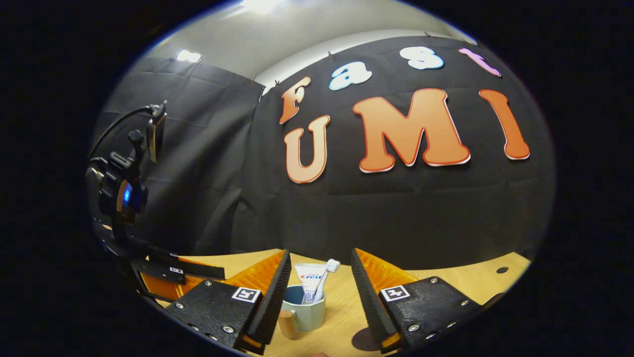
The point at (x=345, y=80) — depth? I'd say 23.3 inches.
what is distance of the point at (x=237, y=231) to the camera Maybe 32.0 inches.
what depth is the point at (x=375, y=272) at Around 3.7 inches.
